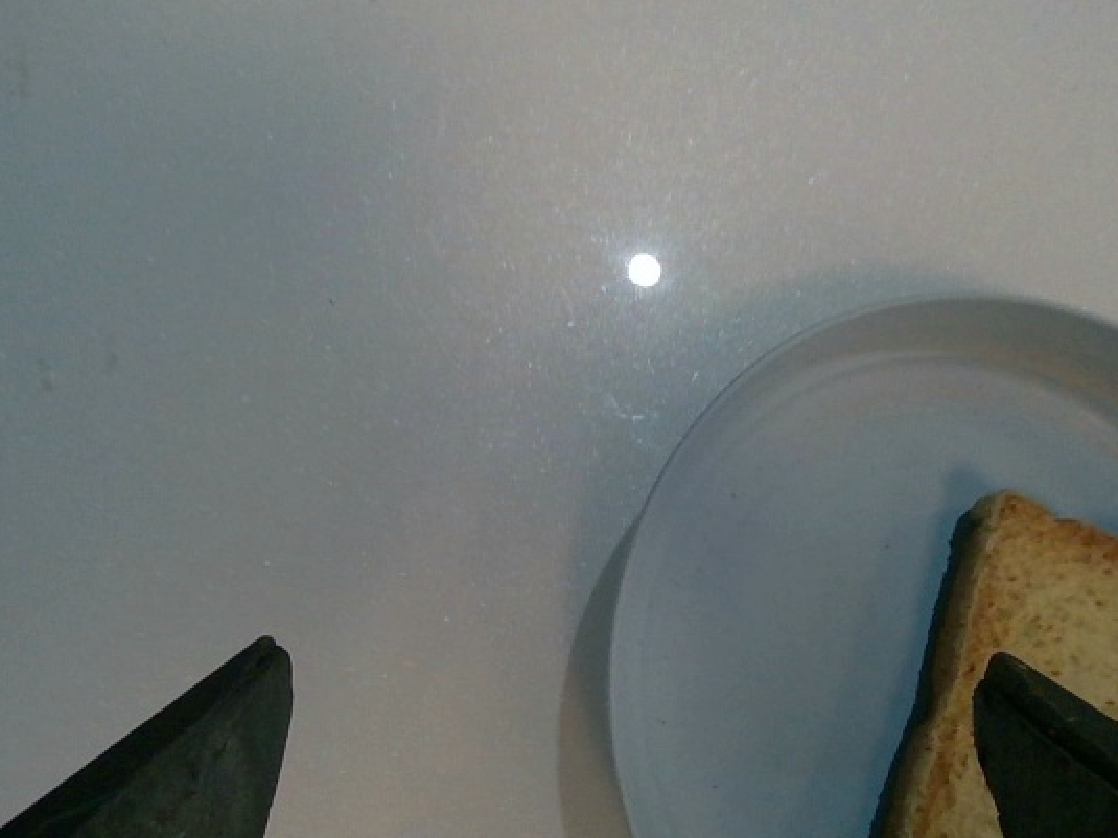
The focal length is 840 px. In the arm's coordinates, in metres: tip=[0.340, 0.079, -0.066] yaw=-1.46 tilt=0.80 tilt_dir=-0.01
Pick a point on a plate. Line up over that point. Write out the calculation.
Plate: pixel (788, 554)
Going straight down, the gripper lands at: (519, 699)
Error right in the picture ≈ 0.070 m
Error up in the picture ≈ 0.038 m
Picture right, in the arm's axes = (cos(yaw), sin(yaw)) = (cos(-1.46), sin(-1.46)) = (0.111, -0.994)
Picture up, in the arm's axes = (-sin(yaw), cos(yaw)) = (0.994, 0.111)
Move = error right × picture right + error up × picture up = 0.070 × (0.111, -0.994) + 0.038 × (0.994, 0.111) = (0.046, -0.065) m
New position = tip + move = (0.340, 0.079) + (0.046, -0.065) = (0.386, 0.014) m
Distance to move = √(0.046² + (-0.065)²) = 0.080 m
Lined up before moving (within 0.02 m)? 0.080 ≥ 0.02, so no
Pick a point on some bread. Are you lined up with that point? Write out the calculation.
Bread: pixel (1047, 590)
Going straight down, the gripper lands at: (519, 699)
Error right in the picture ≈ 0.127 m
Error up in the picture ≈ 0.027 m
Picture right, in the arm's axes = (cos(yaw), sin(yaw)) = (cos(-1.46), sin(-1.46)) = (0.111, -0.994)
Picture up, in the arm's axes = (-sin(yaw), cos(yaw)) = (0.994, 0.111)
Move = error right × picture right + error up × picture up = 0.127 × (0.111, -0.994) + 0.027 × (0.994, 0.111) = (0.041, -0.123) m
New position = tip + move = (0.340, 0.079) + (0.041, -0.123) = (0.381, -0.044) m
Distance to move = √(0.041² + (-0.123)²) = 0.130 m
Lined up (within 0.02 m)? 0.130 ≥ 0.02, so no
